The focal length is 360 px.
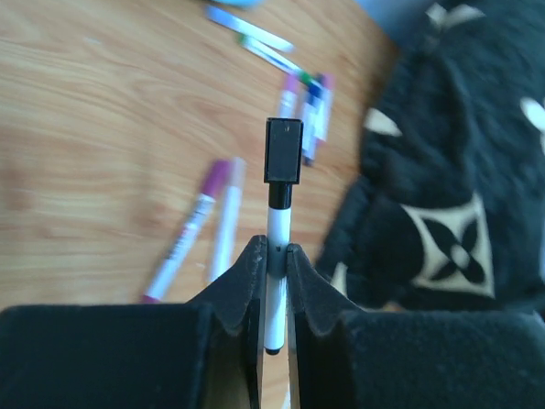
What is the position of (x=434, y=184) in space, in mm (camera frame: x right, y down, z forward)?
(202, -24, 440)

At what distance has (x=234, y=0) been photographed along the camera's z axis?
351mm

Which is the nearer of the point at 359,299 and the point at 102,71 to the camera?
the point at 102,71

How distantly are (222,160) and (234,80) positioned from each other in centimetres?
9.6

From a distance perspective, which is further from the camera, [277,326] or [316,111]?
[316,111]

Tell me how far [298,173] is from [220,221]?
0.196 metres

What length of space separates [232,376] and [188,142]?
0.267 metres

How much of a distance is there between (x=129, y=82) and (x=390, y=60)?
0.615m

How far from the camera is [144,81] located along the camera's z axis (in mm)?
282

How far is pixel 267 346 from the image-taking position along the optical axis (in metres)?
0.155

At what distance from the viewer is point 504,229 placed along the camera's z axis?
0.437 meters

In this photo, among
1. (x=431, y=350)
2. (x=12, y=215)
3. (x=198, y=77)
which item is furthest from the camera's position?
(x=198, y=77)

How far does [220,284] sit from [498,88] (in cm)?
55.5

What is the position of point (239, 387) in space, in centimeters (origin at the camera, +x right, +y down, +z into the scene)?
(-0.6, 3.4, 6.7)

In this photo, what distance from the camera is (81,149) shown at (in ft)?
0.778

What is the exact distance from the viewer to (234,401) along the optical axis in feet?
0.218

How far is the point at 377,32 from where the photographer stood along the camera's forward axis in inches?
27.65

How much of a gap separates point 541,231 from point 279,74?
1.323 ft

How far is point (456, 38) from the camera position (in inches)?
21.44

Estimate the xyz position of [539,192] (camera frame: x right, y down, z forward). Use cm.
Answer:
(35.3, -1.6, 46.2)

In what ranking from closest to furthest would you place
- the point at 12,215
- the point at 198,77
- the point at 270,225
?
1. the point at 270,225
2. the point at 12,215
3. the point at 198,77

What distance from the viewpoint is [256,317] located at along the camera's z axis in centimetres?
9.9

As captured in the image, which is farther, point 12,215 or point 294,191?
point 294,191
